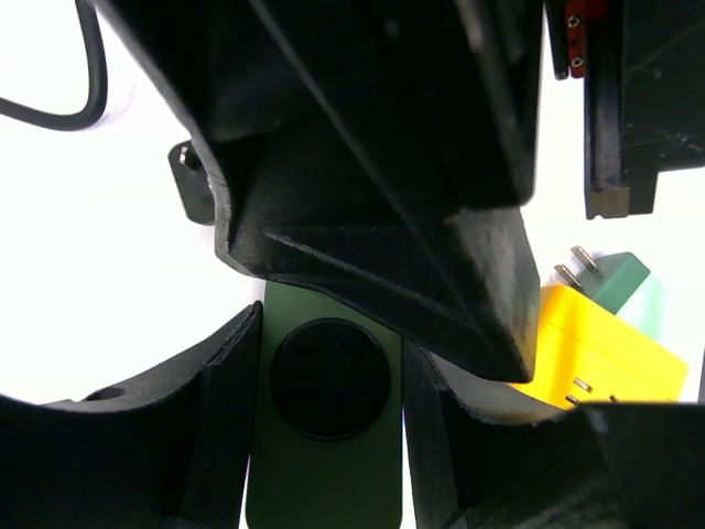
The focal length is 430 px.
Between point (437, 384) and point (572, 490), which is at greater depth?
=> point (437, 384)
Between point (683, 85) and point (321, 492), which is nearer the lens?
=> point (683, 85)
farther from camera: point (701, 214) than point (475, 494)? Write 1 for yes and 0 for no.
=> 1
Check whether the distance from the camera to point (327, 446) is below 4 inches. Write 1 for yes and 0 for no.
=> 0
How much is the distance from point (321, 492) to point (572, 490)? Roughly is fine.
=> 4 inches
